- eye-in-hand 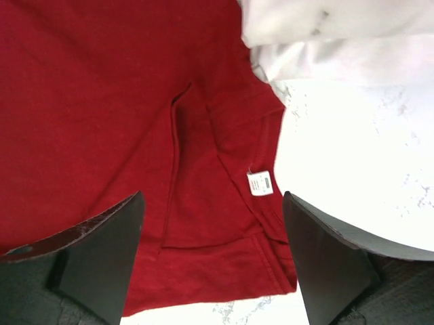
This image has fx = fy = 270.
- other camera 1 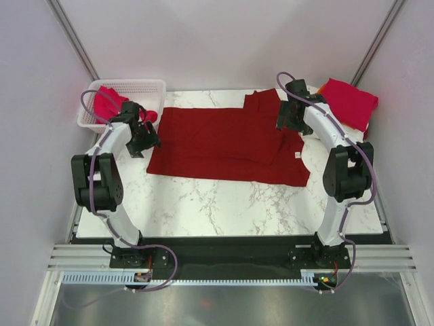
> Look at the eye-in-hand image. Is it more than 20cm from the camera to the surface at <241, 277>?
Yes
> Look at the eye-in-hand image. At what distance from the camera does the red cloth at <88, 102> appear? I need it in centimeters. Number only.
23.1
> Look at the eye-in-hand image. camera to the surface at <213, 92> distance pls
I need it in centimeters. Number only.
23.1
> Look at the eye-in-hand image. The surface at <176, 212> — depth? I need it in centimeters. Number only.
26.6
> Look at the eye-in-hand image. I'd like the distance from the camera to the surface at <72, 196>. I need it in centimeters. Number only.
25.9
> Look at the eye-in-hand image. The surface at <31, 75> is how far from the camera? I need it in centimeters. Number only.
22.1
